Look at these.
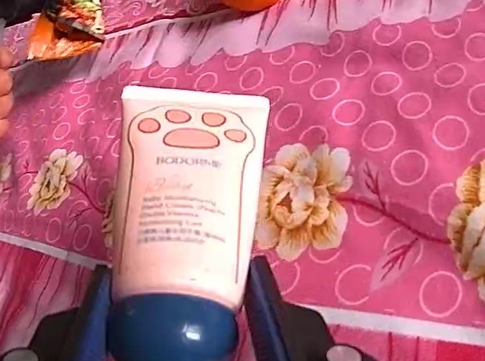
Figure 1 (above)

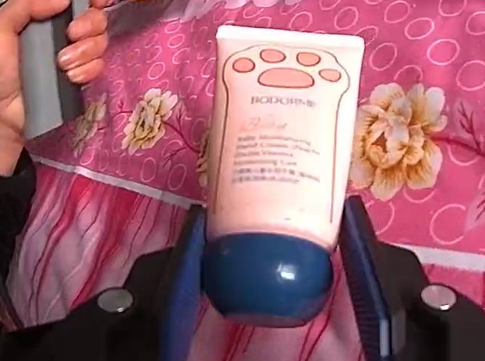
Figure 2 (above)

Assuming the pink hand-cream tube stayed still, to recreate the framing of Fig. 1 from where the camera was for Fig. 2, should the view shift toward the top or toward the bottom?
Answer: Toward the top.
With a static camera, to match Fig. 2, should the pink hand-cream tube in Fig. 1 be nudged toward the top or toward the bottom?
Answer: Toward the top.
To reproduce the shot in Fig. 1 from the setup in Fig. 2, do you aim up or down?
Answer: Up.
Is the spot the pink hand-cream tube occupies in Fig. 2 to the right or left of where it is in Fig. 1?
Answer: Right.
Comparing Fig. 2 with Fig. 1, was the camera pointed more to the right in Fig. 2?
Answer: No.
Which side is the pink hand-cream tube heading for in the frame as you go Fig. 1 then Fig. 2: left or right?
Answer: Right.
